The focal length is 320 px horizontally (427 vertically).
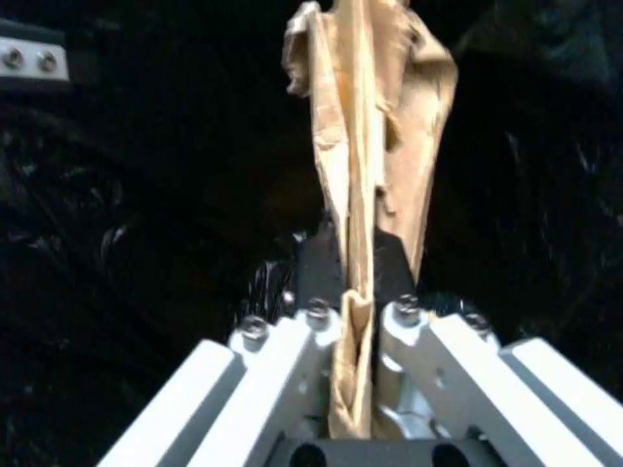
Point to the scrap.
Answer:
(370, 130)

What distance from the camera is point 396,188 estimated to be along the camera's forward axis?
13.2 centimetres

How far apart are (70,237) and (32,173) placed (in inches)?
1.35

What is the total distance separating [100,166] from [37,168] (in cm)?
3.2

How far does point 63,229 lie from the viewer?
0.664 ft

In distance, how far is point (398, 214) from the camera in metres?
0.13

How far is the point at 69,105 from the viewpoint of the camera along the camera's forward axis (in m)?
0.19

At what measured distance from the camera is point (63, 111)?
0.629 ft

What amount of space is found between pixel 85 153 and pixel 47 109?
0.03m

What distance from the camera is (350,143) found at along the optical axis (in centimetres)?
11.9

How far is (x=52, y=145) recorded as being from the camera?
0.633ft

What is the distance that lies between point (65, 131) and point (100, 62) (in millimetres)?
39

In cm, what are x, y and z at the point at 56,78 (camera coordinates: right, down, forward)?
(-14.6, -6.7, 18.0)

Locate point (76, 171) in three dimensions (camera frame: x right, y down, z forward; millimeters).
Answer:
(-152, -30, 203)

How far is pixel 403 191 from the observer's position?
13.2 centimetres
